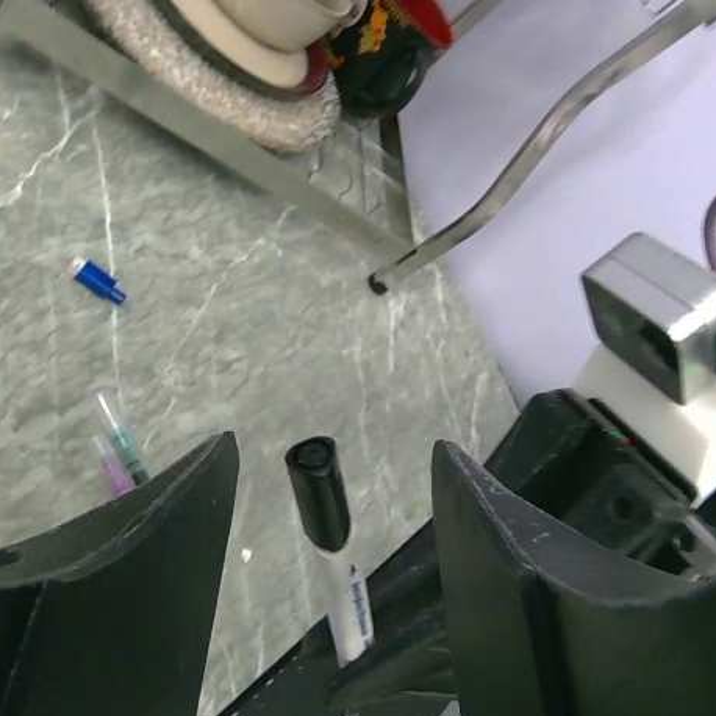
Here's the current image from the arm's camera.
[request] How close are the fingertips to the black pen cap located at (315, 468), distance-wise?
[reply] Roughly 0.011 m.
